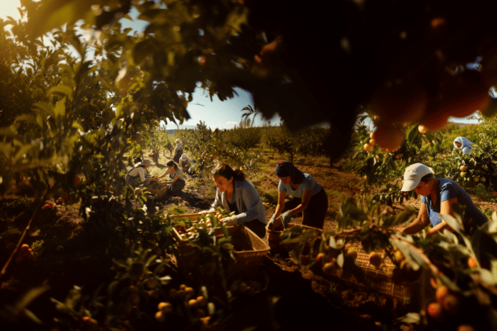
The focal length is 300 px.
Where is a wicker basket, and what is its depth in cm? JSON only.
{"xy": [375, 274], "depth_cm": 196.1}
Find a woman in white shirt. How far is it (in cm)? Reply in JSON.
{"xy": [299, 198], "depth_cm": 322.4}
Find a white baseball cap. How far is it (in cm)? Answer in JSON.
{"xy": [415, 175], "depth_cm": 220.8}
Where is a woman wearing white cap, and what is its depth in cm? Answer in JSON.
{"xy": [437, 200], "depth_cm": 230.6}
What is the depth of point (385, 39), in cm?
79.7
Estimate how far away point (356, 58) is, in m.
0.822
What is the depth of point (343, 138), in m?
0.855
